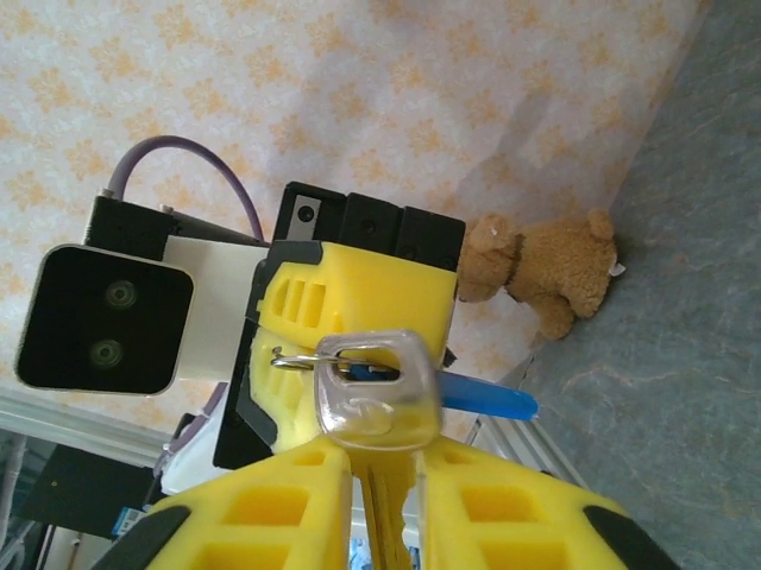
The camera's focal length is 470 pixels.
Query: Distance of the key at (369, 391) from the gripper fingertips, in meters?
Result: ~0.019m
